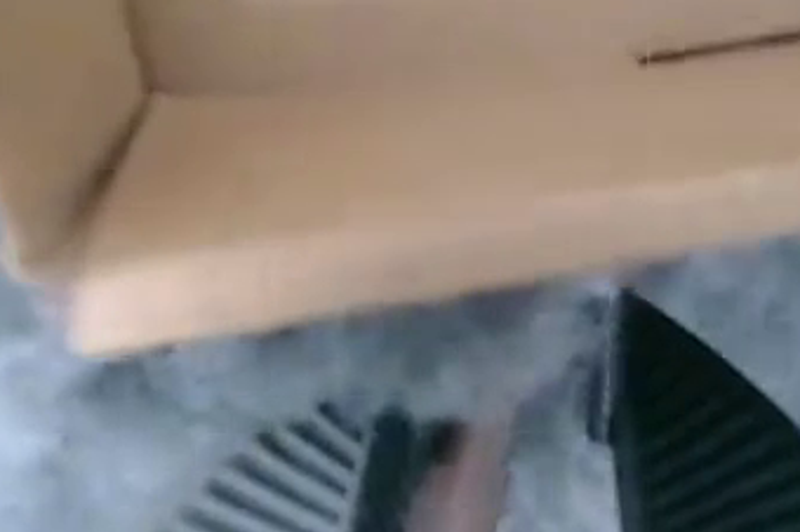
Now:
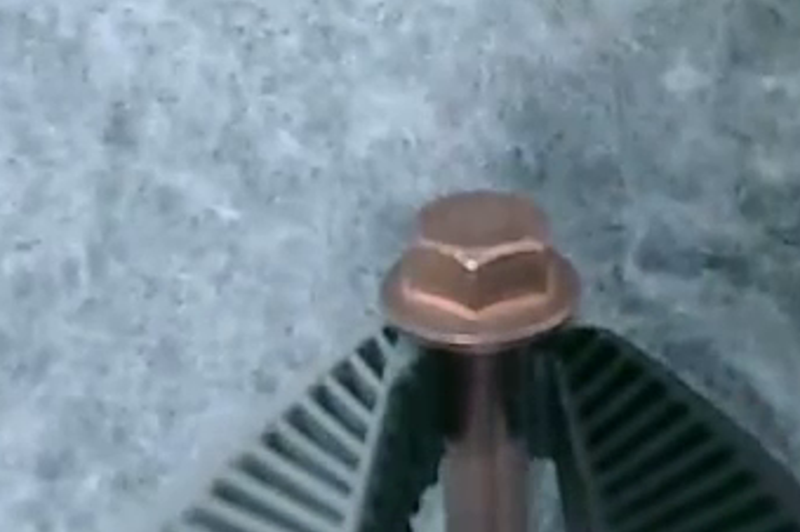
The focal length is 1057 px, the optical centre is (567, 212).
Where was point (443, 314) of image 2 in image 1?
out of view
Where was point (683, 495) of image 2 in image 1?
on the gripper
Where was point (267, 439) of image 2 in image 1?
on the gripper
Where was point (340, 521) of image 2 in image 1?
on the gripper
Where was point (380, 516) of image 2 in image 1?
on the gripper
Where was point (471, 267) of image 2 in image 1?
out of view
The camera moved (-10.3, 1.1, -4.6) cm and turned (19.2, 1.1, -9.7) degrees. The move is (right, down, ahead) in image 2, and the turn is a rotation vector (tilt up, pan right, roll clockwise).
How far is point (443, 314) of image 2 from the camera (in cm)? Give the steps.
Same point in image 1: out of view, so can't triangulate
Depth ≈ 11.3 cm
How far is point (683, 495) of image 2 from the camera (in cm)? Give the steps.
Same point in image 1: it moves with the camera, so can't triangulate
Depth ≈ 9.5 cm
